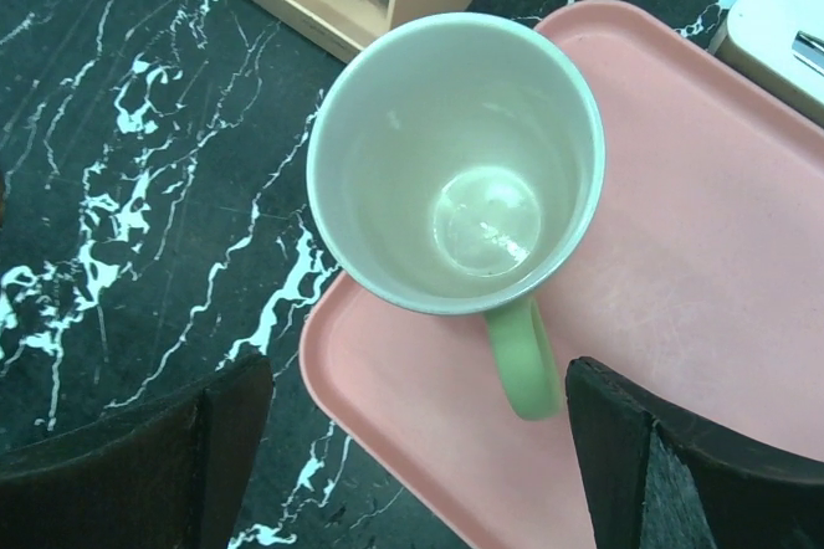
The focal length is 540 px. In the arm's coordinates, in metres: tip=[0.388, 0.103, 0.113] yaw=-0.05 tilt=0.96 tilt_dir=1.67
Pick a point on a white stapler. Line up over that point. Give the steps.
White stapler: at (818, 57)
Spot straight below the gripper: (467, 358)
Gap right in the picture ≈ 0.139 m
Gap up in the picture ≈ 0.114 m
Picture right, in the arm's axes = (cos(yaw), sin(yaw)) = (cos(-0.05), sin(-0.05)) = (0.999, -0.050)
Picture up, in the arm's axes = (-sin(yaw), cos(yaw)) = (0.050, 0.999)
Move = gap right * picture right + gap up * picture up = 0.139 * (0.999, -0.050) + 0.114 * (0.050, 0.999) = (0.145, 0.107) m
New position = tip + move = (0.388, 0.103) + (0.145, 0.107) = (0.533, 0.210) m
Length of the move = sqrt(0.145^2 + 0.107^2) = 0.180 m
Already lined up (within 0.02 m)? 0.180 >= 0.02, so no
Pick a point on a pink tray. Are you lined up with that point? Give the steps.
Pink tray: at (736, 250)
Spot straight below the gripper: (467, 358)
Gap right in the picture ≈ 0.114 m
Gap up in the picture ≈ 0.045 m
Picture right, in the arm's axes = (cos(yaw), sin(yaw)) = (cos(-0.05), sin(-0.05)) = (0.999, -0.050)
Picture up, in the arm's axes = (-sin(yaw), cos(yaw)) = (0.050, 0.999)
Move = gap right * picture right + gap up * picture up = 0.114 * (0.999, -0.050) + 0.045 * (0.050, 0.999) = (0.116, 0.039) m
New position = tip + move = (0.388, 0.103) + (0.116, 0.039) = (0.504, 0.142) m
Length of the move = sqrt(0.116^2 + 0.039^2) = 0.122 m
Lined up (within 0.02 m)? 0.122 >= 0.02, so no
